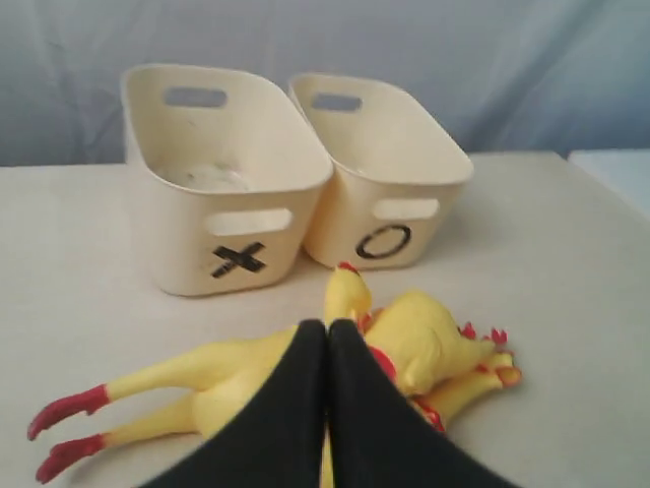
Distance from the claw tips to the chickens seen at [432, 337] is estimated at 285mm.
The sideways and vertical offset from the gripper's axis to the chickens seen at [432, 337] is 82mm right and 147mm down.
